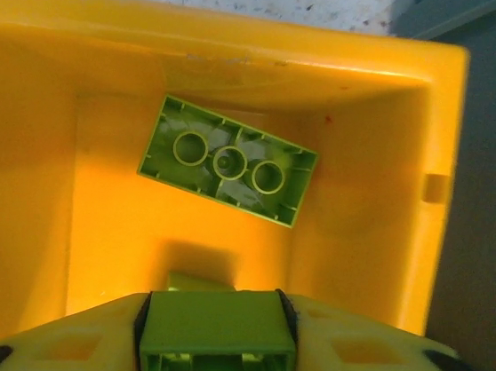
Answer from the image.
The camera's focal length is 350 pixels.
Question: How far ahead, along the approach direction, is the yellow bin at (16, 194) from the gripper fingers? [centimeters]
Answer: 1.2cm

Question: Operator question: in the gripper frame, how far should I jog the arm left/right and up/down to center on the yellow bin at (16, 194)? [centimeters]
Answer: left: 5.4cm, then up: 2.9cm

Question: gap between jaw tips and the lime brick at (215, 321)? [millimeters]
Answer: 17mm

